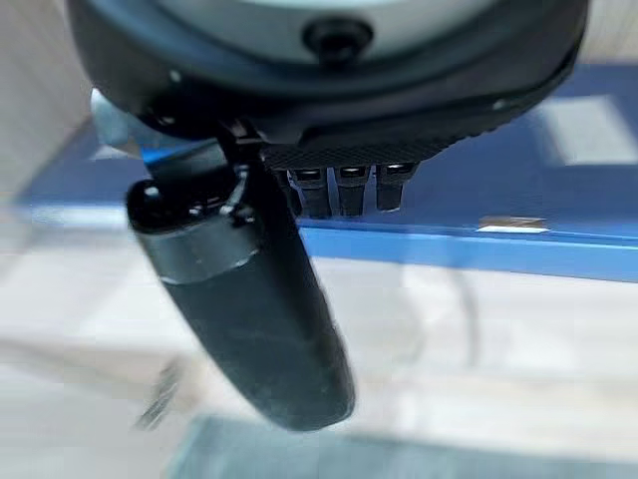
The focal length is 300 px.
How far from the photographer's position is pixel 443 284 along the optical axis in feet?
0.69

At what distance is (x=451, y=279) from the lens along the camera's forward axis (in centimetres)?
21.2

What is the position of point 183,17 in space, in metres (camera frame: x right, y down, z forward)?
(-0.018, -0.030, 0.039)

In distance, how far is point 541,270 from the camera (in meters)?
0.20

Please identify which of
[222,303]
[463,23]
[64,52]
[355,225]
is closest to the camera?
[463,23]

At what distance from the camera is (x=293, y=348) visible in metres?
0.07

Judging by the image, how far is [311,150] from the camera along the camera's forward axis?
6.8 cm

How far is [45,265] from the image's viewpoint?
302 millimetres

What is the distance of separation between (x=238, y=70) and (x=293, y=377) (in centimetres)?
6.8

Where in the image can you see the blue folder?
[518,190]

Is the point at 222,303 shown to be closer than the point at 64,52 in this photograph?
Yes

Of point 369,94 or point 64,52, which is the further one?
point 64,52

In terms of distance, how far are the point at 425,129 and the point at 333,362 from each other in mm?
62

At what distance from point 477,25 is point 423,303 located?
188 mm

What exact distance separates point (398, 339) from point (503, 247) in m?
0.09

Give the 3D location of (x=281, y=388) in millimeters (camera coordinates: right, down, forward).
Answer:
(-10, 36, 79)

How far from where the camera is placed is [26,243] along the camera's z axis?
1.016ft

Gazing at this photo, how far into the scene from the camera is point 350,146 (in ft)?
0.22
